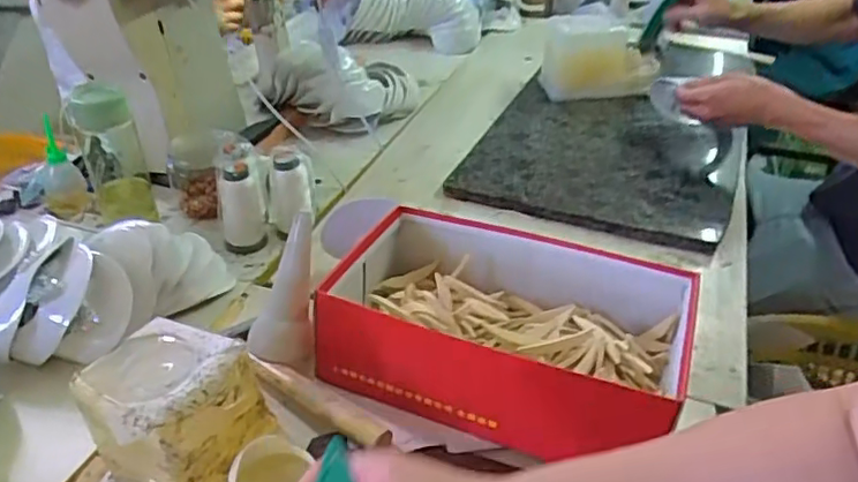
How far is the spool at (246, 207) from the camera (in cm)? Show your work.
Opposite edges: (232, 161), (250, 253)
True span ≈ 12.5 cm
Apparent span = sqrt((250 - 232)^2 + (253 - 161)^2) = 94 px
Focal length ≈ 660 px
Distance from the camera = focal length * true span / apparent span = 660 * 12.5 / 94 = 87.8 cm
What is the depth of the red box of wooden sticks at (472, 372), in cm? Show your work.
Opposite edges: (315, 290), (686, 384)
True span ≈ 37.9 cm
Apparent span = sqrt((686 - 315)^2 + (384 - 290)^2) = 383 px
Distance from the camera = focal length * true span / apparent span = 660 * 37.9 / 383 = 65.3 cm
